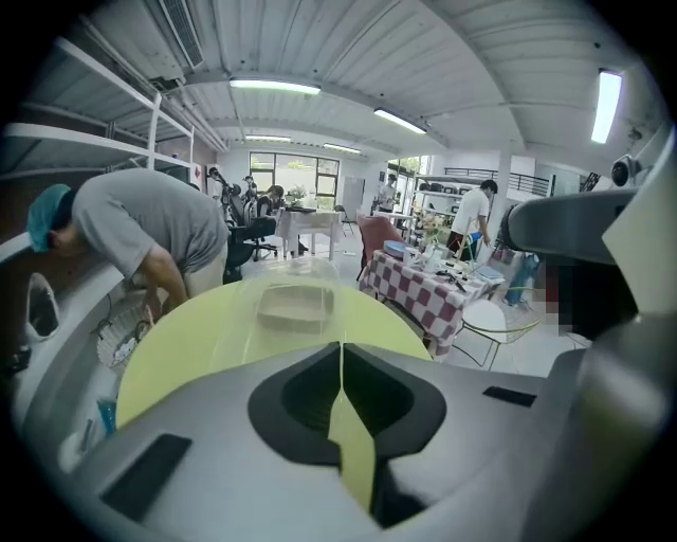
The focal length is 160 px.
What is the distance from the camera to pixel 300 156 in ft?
16.71

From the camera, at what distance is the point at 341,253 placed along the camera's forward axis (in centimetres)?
311.6

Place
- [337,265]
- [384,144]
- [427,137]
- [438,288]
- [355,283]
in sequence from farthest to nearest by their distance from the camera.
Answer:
[384,144]
[427,137]
[337,265]
[355,283]
[438,288]

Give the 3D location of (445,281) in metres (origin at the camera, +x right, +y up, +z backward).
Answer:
(0.573, -0.071, -0.767)

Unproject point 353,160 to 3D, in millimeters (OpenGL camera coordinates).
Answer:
(551, 4026, -5323)

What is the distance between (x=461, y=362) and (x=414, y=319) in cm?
84.8

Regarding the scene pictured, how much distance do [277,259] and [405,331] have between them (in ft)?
8.24

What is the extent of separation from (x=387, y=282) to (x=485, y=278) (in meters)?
0.64

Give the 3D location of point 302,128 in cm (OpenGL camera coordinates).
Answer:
(-99.8, 376.0, -345.7)

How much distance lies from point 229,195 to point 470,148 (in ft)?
17.63

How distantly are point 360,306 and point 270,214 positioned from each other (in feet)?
8.30

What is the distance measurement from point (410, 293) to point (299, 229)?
1.46 metres

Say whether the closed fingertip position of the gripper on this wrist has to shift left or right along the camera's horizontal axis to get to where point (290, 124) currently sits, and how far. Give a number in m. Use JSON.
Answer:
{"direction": "left", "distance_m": 1.293}

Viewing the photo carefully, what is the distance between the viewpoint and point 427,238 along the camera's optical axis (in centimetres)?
97.6

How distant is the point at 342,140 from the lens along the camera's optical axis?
164.00 inches

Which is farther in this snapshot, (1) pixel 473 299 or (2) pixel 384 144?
(2) pixel 384 144

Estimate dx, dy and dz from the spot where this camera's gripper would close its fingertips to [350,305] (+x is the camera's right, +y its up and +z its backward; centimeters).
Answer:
(2.3, -4.8, -31.4)

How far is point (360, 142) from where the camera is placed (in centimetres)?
419.7

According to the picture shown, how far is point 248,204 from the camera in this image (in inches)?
89.54

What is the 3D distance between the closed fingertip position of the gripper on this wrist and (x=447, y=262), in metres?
1.09

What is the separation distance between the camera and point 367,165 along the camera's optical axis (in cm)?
541.6

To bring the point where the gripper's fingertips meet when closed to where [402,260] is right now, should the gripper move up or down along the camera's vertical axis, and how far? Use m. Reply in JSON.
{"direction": "up", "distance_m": 0.098}

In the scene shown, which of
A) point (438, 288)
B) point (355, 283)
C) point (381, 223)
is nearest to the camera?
point (438, 288)

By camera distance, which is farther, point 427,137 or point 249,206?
point 427,137

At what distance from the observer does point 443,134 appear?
113.37 inches

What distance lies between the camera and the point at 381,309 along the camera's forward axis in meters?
0.42
